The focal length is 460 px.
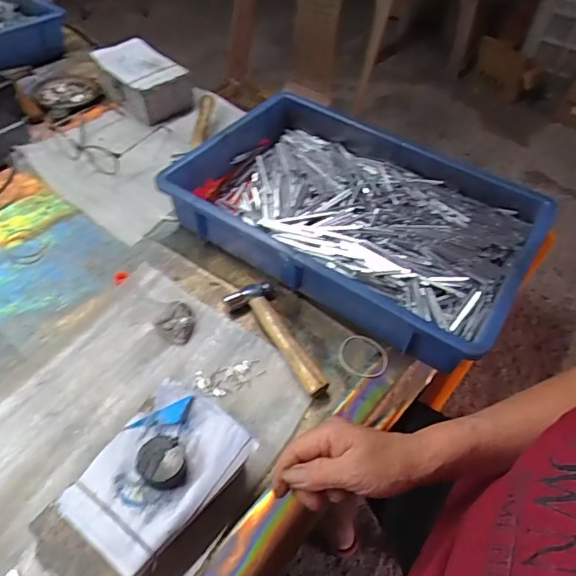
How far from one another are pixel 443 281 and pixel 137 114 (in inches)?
21.95

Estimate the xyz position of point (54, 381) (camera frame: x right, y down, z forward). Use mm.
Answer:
(-231, 93, 460)

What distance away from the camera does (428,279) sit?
52.8 centimetres

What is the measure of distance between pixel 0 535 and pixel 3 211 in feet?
1.340

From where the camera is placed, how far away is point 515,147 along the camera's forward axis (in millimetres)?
1484

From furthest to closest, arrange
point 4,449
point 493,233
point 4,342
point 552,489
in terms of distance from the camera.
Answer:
point 493,233 → point 4,342 → point 4,449 → point 552,489

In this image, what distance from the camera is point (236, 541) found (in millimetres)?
392

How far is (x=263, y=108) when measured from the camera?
2.206 ft

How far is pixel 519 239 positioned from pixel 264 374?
0.345 meters

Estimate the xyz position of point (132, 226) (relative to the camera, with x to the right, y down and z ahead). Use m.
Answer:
(-0.207, -0.082, 0.615)

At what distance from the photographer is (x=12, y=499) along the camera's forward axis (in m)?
0.389

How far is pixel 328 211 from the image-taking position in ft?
1.994

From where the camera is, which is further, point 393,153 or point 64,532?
point 393,153

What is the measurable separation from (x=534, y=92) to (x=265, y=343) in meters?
1.493

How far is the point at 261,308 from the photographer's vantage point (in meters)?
0.533

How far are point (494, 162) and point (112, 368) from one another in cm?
138.5

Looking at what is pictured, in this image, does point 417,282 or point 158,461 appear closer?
point 158,461

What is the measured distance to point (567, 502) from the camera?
0.826 feet

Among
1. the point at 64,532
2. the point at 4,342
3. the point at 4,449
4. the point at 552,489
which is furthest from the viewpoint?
the point at 4,342

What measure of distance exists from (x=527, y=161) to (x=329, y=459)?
1.416 metres

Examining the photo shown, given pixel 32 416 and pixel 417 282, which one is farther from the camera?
pixel 417 282

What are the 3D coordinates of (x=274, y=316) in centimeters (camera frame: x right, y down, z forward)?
(-1.5, 3.2, 52.0)

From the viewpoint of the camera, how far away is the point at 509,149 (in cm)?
147.7
